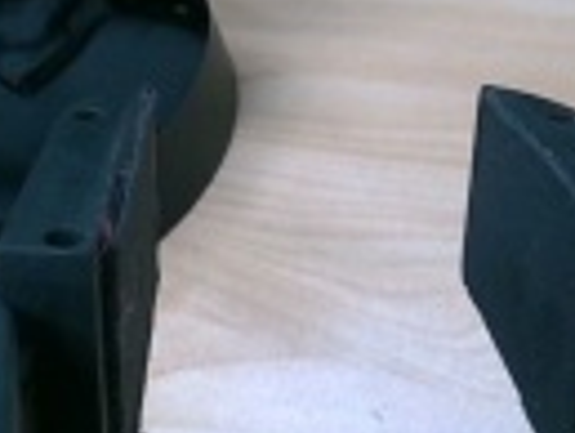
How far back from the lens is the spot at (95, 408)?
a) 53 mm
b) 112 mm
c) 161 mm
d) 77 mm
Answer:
d)
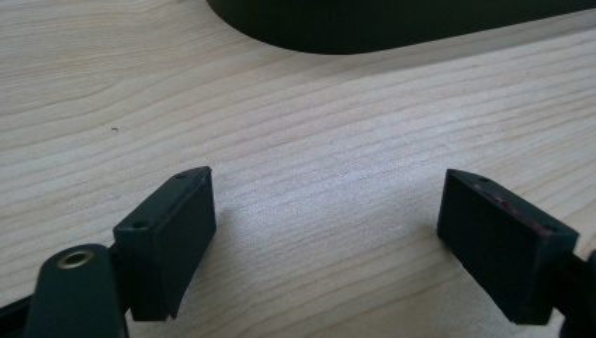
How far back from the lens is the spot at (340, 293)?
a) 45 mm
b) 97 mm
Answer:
b)
